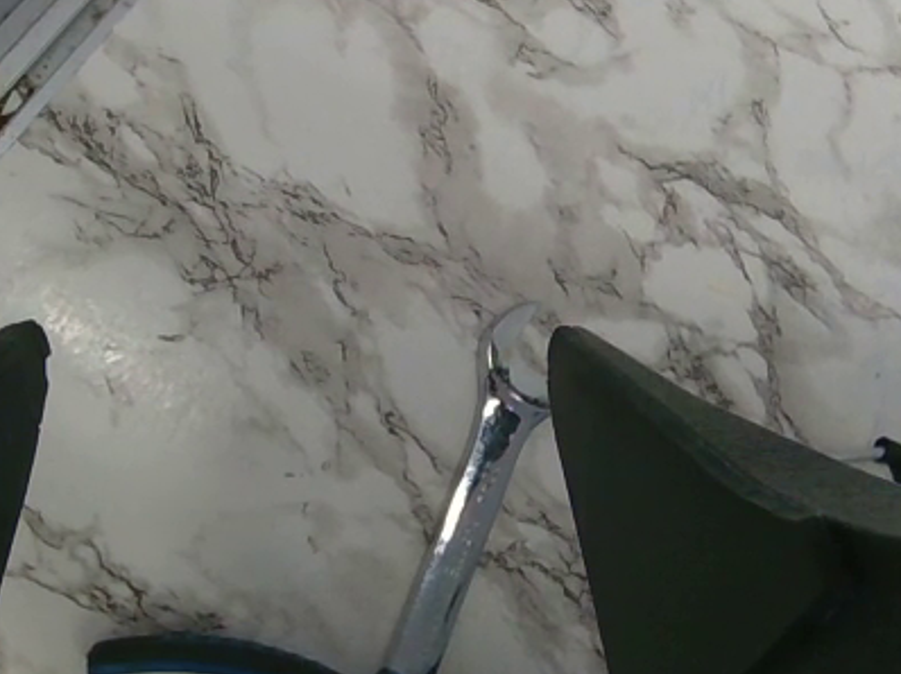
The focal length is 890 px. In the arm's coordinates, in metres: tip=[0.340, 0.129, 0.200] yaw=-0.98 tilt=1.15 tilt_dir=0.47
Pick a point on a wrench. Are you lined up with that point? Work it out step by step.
Wrench: at (476, 471)
Going straight down, the gripper lands at: (185, 415)
Gap right in the image ~ 0.112 m
Gap up in the image ~ -0.020 m
Image right, in the arm's axes = (cos(yaw), sin(yaw)) = (cos(-0.98), sin(-0.98)) = (0.557, -0.830)
Image up, in the arm's axes = (-sin(yaw), cos(yaw)) = (0.830, 0.557)
Move = gap right * image right + gap up * image up = 0.112 * (0.557, -0.830) + (-0.020) * (0.830, 0.557) = (0.046, -0.104) m
Target = tip + move = (0.340, 0.129) + (0.046, -0.104) = (0.386, 0.025) m
Length of the move = sqrt(0.046**2 + (-0.104)**2) = 0.114 m
Lined up (within 0.02 m)? 0.114 >= 0.02, so no
